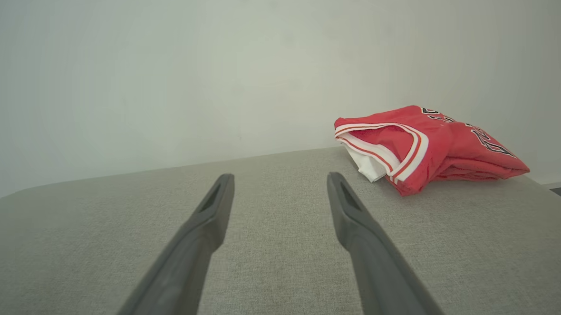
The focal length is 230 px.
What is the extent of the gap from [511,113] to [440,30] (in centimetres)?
31.7

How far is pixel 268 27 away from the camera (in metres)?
0.557

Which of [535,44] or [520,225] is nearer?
[520,225]

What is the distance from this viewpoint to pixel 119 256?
0.263 m

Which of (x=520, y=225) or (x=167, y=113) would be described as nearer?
(x=520, y=225)

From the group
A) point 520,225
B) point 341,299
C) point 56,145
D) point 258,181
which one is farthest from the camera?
point 56,145

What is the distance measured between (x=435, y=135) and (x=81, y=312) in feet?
1.384

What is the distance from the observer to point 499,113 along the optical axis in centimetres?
60.4

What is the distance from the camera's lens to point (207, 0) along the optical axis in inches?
21.31

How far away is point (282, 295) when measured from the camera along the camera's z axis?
0.196m

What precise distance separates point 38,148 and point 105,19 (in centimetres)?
43.1

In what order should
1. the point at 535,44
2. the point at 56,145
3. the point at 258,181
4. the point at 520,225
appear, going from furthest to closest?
the point at 56,145
the point at 535,44
the point at 258,181
the point at 520,225

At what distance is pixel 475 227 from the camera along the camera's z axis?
234mm

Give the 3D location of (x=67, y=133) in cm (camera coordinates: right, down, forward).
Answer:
(-59.4, -6.8, 65.9)

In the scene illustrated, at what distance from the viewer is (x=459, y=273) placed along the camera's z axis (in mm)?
191

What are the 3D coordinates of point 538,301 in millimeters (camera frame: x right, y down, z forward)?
(204, 114, 159)

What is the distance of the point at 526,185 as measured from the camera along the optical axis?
0.289 meters

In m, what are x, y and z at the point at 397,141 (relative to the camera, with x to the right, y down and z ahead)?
(0.155, -0.022, 0.306)

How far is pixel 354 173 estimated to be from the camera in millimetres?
362

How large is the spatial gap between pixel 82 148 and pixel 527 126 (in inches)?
49.62

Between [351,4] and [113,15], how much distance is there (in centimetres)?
54.4

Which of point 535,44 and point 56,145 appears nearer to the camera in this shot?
point 535,44

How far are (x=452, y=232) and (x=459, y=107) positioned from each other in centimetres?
51.9
